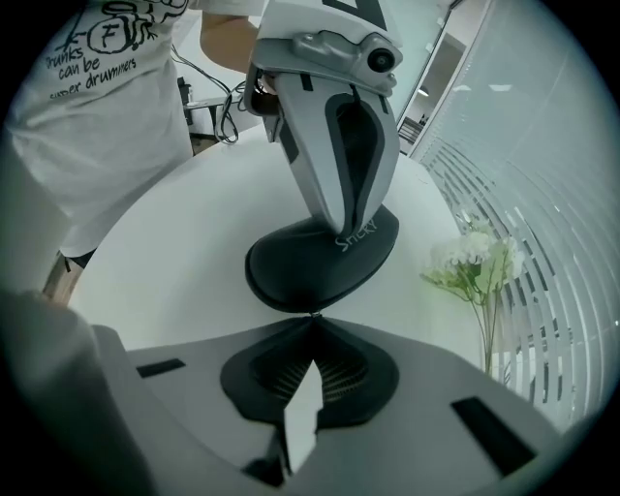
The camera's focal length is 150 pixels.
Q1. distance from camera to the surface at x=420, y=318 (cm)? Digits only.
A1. 12.9

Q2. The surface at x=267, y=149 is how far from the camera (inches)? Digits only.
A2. 10.5

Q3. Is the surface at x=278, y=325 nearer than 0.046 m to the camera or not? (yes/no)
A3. No.

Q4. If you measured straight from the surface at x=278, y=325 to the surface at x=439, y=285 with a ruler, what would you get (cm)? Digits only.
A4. 19.3

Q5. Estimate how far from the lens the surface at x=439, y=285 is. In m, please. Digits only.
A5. 0.148

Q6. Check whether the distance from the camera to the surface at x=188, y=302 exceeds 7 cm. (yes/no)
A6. Yes.

